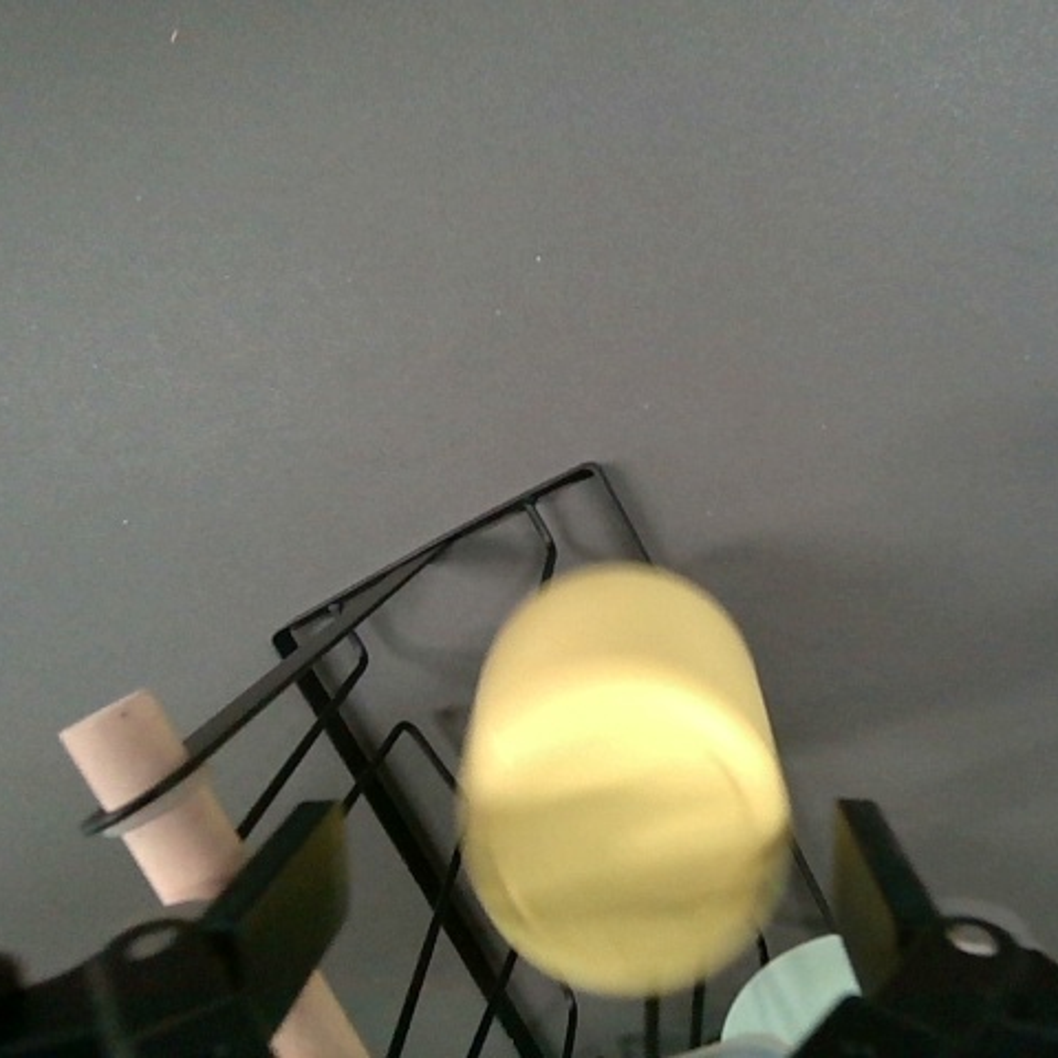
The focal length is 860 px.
For this image, determine the depth of the yellow cup. [mm] Digits only.
Answer: 153
How long is it, the yellow cup, in mm? Digits only.
Answer: 96
What's the grasp width for the yellow cup, in mm? Digits only.
Answer: 59
